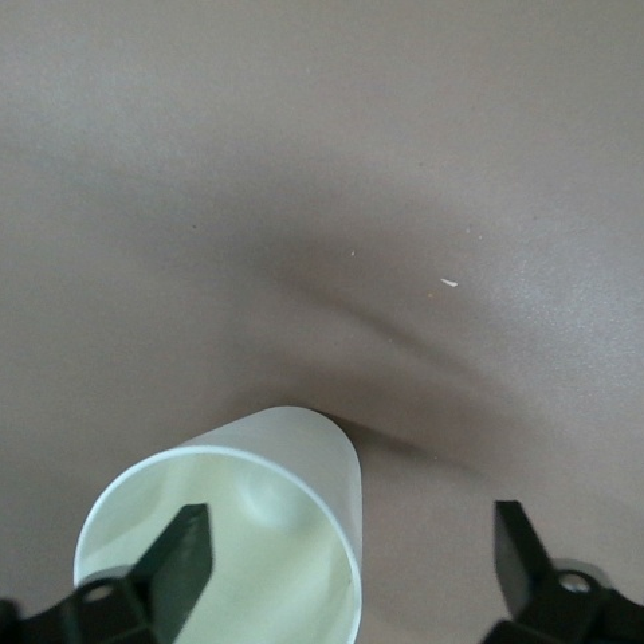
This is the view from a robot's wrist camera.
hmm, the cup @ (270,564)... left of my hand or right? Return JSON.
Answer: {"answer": "left"}
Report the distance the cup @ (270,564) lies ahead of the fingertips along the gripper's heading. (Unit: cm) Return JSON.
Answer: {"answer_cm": 2.9}
